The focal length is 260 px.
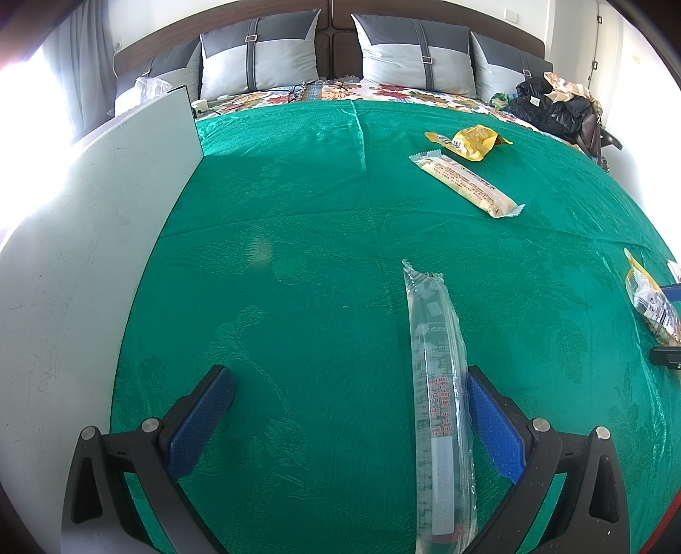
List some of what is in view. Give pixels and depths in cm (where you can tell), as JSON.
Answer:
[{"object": "green bedspread", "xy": [298, 205], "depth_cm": 18.4}, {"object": "long clear packet", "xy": [439, 384]}, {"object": "cream wrapped bar", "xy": [466, 186], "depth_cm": 18.8}, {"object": "crumpled yellow wrapper", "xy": [473, 141], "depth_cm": 24.1}]

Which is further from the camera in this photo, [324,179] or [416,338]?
[324,179]

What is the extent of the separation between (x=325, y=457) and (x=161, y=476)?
0.216 ft

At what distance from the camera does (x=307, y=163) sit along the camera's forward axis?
0.738 feet

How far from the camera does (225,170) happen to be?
22.7cm

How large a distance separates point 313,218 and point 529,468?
177mm

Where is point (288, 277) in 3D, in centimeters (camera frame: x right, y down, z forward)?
(-3.1, -0.9, 14.5)

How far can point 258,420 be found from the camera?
0.326 feet

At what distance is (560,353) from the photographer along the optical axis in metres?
0.112

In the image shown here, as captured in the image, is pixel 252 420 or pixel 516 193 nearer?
pixel 252 420

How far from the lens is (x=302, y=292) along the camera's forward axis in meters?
0.139

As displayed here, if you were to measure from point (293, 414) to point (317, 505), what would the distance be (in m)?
0.042

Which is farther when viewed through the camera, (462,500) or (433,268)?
(433,268)

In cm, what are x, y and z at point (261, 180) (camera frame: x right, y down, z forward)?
(-7.3, -10.0, 21.0)

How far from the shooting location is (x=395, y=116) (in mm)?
328

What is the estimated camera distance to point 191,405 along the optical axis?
75mm

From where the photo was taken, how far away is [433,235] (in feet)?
0.541

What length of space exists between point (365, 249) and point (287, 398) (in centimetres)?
9.6
